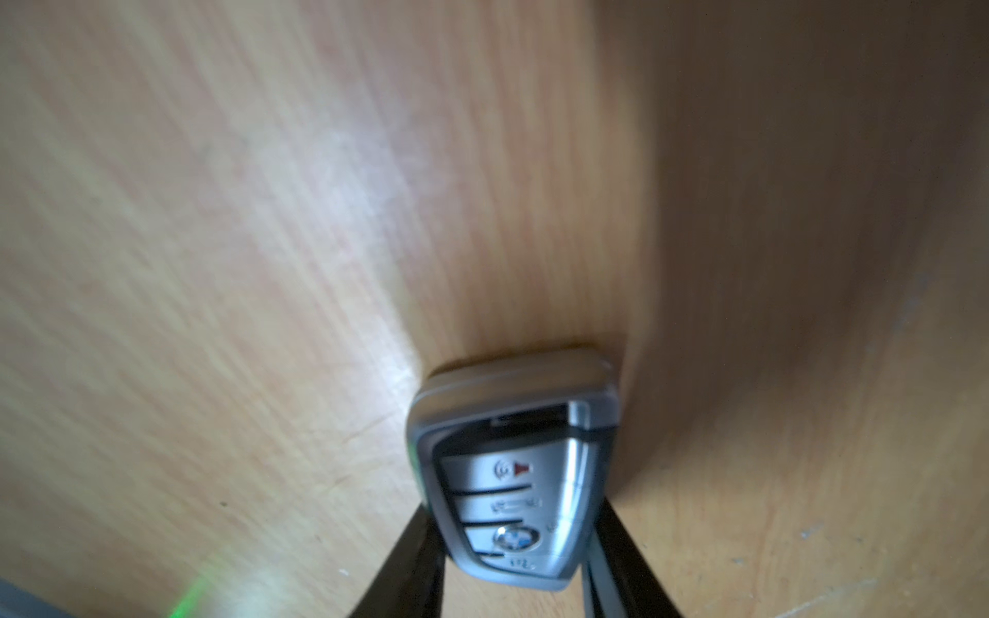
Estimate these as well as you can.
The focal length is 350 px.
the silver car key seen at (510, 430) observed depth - 6.4 cm.
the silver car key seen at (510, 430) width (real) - 3.6 cm.
